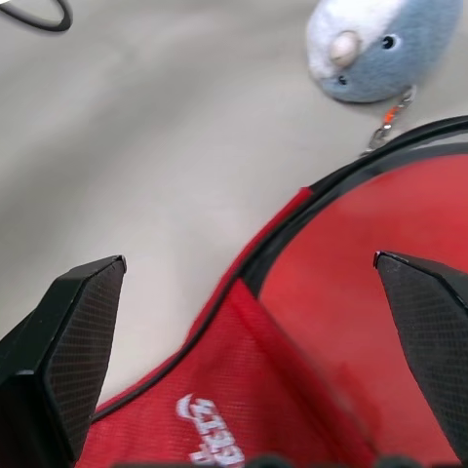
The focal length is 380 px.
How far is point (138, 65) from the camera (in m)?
0.296
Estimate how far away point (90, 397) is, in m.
0.077
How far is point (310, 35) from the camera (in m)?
0.222
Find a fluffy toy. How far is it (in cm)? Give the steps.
Pixel: (372, 49)
Endpoints: (308, 51), (444, 51)
Size in pixels = 444 - 308 = 136 px
Actual size ≈ 7.0 cm
Depth = focal length * actual size / size in pixels = 380 * 7.0 / 136 = 19.6 cm
